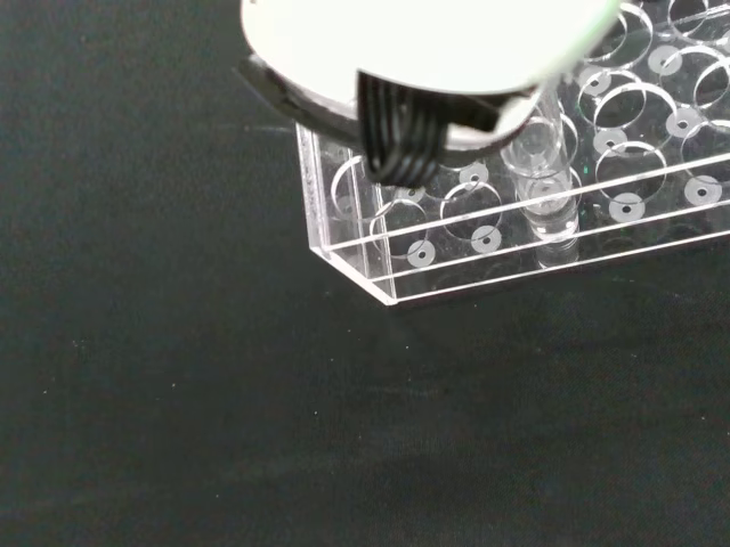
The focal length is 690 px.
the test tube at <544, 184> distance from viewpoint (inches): 9.7
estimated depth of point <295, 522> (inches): 9.8
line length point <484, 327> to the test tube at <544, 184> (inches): 2.2
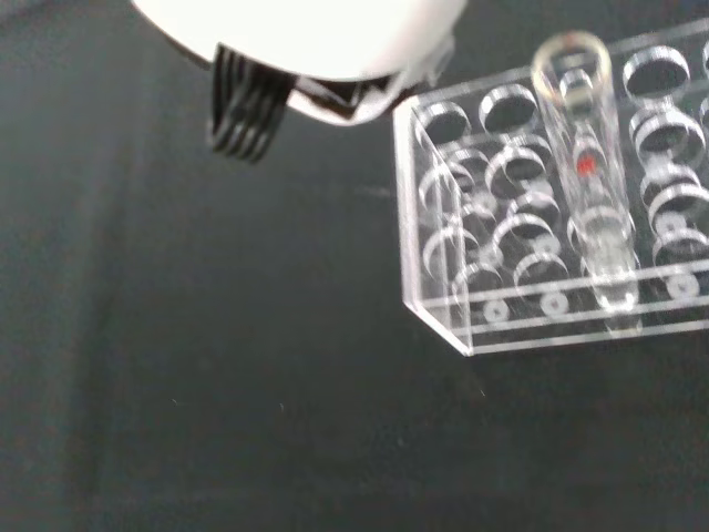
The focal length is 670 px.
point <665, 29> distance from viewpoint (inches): 11.9
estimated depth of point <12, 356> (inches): 15.9
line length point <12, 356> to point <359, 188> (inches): 9.2
